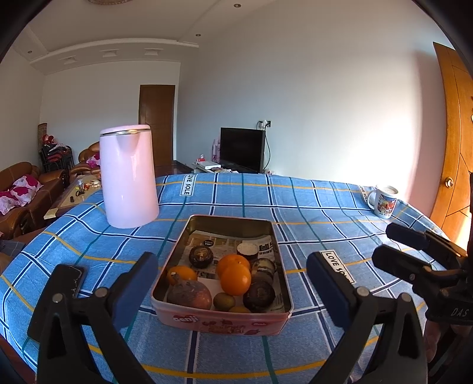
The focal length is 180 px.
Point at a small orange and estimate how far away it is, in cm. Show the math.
Location: (235, 280)
Edges: (221, 274), (250, 284)
Apparent size = √((250 - 221)² + (284 - 274)²) = 31 px
Actual size ≈ 3.5 cm
Depth = focal length × actual size / apparent size = 180 × 3.5 / 31 = 20.3 cm
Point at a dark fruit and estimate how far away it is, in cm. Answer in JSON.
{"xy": [260, 296], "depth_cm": 19.0}
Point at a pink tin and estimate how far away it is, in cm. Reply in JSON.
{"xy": [270, 323], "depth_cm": 14.8}
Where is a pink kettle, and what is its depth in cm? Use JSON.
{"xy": [127, 165], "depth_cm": 30.7}
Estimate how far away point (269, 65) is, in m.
1.499
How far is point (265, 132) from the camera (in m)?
1.635
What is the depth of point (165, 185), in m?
0.502
